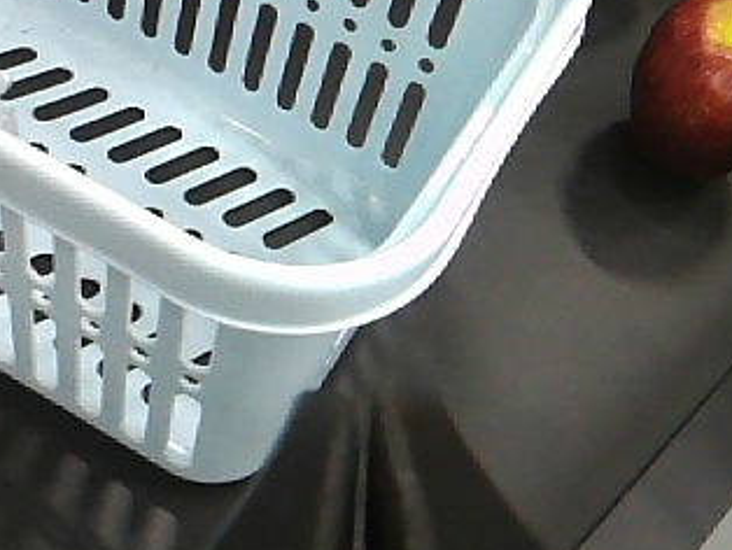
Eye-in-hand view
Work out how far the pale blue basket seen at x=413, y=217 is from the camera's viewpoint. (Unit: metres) approx. 0.28 metres
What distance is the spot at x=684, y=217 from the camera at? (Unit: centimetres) approx. 50 centimetres
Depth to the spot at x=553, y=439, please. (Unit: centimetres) approx. 42 centimetres
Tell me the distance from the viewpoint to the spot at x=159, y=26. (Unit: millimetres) approx. 459 millimetres
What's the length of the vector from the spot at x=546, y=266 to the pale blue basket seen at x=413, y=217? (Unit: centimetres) approx. 19 centimetres
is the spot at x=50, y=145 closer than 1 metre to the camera yes
